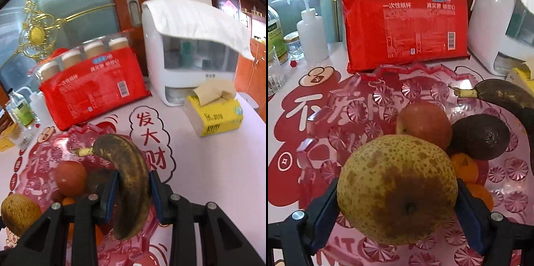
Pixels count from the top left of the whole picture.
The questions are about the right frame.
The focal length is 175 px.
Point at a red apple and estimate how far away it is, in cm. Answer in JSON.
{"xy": [423, 123], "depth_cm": 18.7}
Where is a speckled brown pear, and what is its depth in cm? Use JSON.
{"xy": [396, 187], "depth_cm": 7.5}
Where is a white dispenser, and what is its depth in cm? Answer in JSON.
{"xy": [515, 26], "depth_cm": 24.4}
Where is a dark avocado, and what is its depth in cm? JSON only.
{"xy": [480, 135], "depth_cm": 17.9}
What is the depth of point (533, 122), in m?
0.140
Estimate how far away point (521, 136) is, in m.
0.186
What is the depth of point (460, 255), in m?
0.123
